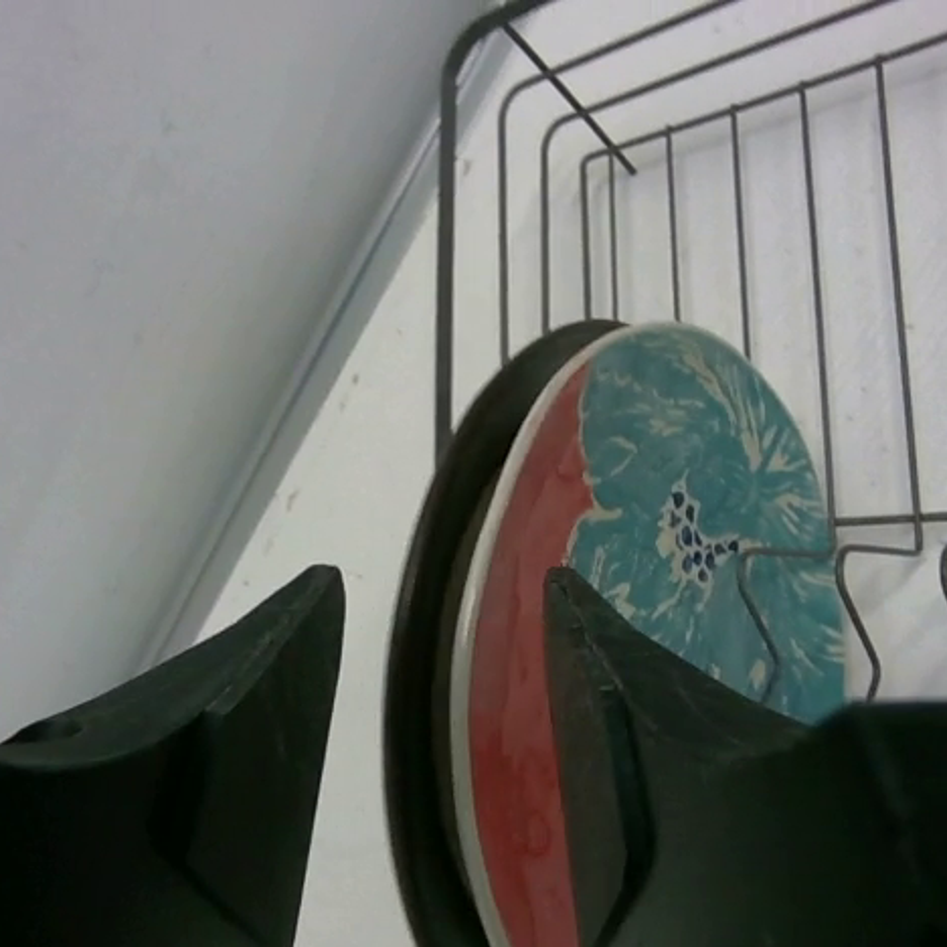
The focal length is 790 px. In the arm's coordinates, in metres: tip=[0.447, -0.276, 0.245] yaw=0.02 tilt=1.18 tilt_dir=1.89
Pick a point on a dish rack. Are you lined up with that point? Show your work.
Dish rack: pixel (883, 217)
Going straight down, the gripper lands at: (480, 588)
Gap right in the picture: about 0.058 m
Gap up in the picture: about 0.165 m
Picture right, in the arm's axes = (cos(yaw), sin(yaw)) = (cos(0.02), sin(0.02)) = (1.000, 0.020)
Picture up, in the arm's axes = (-sin(yaw), cos(yaw)) = (-0.020, 1.000)
Move = gap right * picture right + gap up * picture up = 0.058 * (1.000, 0.020) + 0.165 * (-0.020, 1.000) = (0.055, 0.166) m
Target = tip + move = (0.447, -0.276) + (0.055, 0.166) = (0.502, -0.110) m
Distance to move = sqrt(0.055^2 + 0.166^2) = 0.175 m
Lined up (within 0.02 m)? 0.175 >= 0.02, so no
